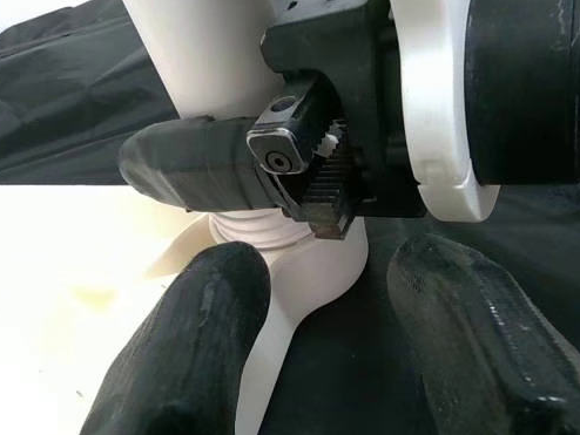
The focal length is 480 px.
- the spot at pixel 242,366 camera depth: 7.7 cm
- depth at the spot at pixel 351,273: 19.4 cm
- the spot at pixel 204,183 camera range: 13.0 cm
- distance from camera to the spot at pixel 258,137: 10.0 cm
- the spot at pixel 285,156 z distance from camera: 10.1 cm
